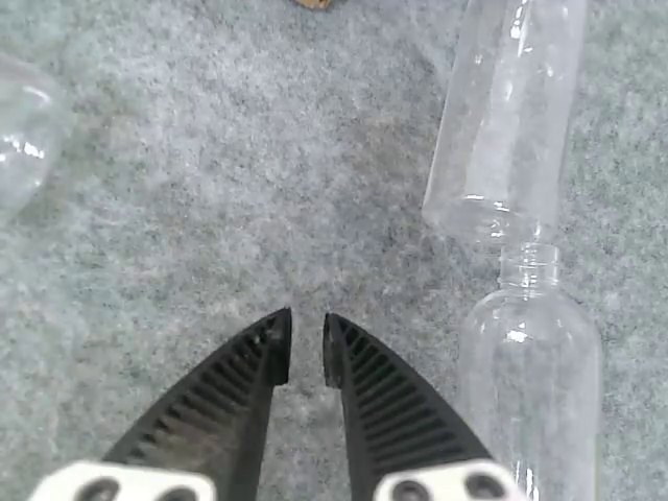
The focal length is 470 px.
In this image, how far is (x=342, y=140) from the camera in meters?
0.16

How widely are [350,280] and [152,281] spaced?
0.197 feet

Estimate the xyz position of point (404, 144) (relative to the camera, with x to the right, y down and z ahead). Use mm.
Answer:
(22, -38, 168)

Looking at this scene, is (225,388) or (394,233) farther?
(394,233)

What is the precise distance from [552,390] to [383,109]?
11.9 cm

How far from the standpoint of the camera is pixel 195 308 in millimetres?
139

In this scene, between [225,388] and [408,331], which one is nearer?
[225,388]

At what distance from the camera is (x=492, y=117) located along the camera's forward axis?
18.1cm

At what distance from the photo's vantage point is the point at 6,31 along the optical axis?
134 millimetres

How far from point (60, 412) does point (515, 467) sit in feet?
0.47

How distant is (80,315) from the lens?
0.426 feet

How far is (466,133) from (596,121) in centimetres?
6.5

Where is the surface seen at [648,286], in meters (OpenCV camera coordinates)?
(0.125, 0.014, 0.193)

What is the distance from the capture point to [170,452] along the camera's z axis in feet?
0.28

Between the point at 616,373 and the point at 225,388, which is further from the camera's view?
the point at 616,373

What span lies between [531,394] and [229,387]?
0.12 meters

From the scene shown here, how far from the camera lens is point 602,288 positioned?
0.18 meters

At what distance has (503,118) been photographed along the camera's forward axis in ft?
0.60

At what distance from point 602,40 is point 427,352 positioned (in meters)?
0.16

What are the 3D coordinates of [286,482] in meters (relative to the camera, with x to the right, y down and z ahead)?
(-0.017, 0.068, 0.140)

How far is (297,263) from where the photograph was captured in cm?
15.0
